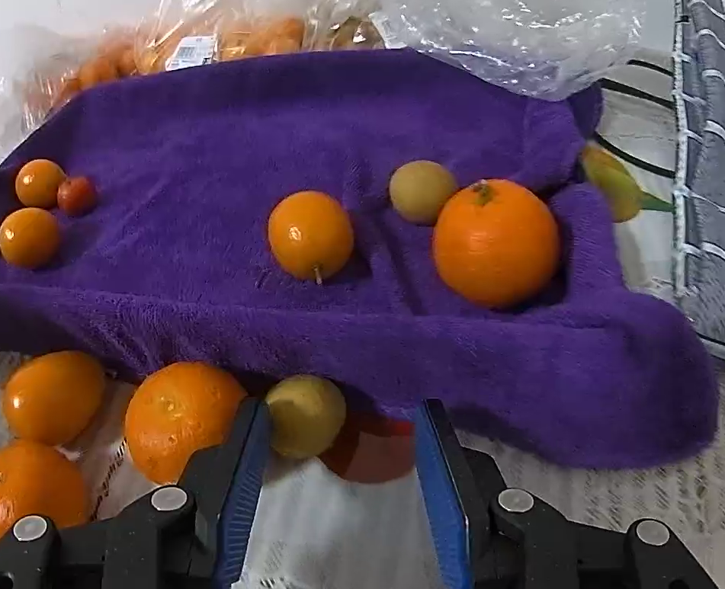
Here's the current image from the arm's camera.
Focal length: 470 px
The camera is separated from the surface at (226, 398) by 0.12 meters.
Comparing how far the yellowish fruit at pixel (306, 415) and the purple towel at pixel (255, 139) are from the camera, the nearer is the yellowish fruit.
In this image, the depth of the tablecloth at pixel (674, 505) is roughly 0.11 meters.
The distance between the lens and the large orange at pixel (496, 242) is 0.14 meters.
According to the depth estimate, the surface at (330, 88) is 0.26 meters from the camera.
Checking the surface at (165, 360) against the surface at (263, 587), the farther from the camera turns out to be the surface at (165, 360).
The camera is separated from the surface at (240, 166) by 0.24 meters.
